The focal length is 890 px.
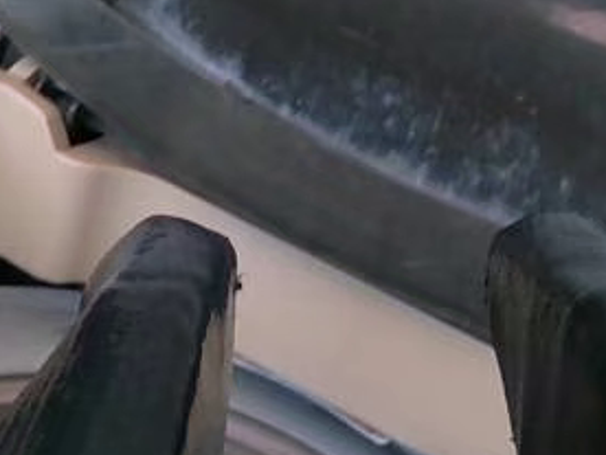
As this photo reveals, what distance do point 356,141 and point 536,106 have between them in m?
0.081

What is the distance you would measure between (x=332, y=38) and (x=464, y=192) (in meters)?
0.092

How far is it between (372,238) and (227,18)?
0.406 ft

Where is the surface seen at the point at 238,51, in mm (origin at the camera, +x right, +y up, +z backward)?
(-31, 83, -417)

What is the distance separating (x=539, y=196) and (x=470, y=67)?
64mm

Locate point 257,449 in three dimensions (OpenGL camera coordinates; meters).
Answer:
(-0.025, -0.119, -0.487)

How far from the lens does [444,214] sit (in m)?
0.387

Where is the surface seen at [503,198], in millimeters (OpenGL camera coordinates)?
(88, 13, -392)

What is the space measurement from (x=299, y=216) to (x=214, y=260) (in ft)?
1.061

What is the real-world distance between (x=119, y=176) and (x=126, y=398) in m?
0.380

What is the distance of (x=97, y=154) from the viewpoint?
434mm

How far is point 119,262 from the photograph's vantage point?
0.276ft

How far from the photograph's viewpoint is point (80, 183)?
1.429ft

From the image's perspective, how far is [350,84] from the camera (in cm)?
40.6

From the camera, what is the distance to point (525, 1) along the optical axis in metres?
0.379

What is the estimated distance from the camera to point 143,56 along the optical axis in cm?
41.7

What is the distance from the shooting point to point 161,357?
65 mm

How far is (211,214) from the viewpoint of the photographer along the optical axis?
43.2 centimetres
